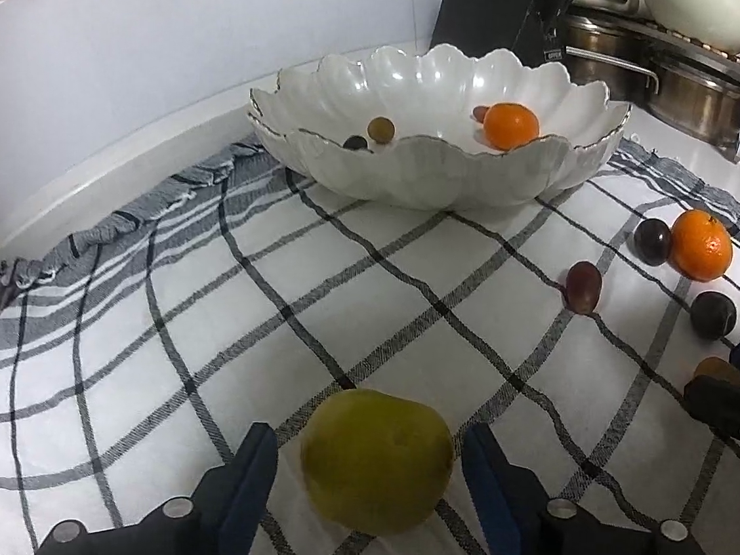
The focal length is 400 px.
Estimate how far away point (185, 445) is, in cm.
15.7
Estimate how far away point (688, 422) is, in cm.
13.5
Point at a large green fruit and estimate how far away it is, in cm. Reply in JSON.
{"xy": [374, 454], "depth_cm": 10.1}
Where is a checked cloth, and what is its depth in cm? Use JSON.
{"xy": [105, 372], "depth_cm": 18.9}
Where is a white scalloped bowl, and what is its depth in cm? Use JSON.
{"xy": [437, 164], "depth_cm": 17.9}
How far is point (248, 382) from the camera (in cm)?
17.7
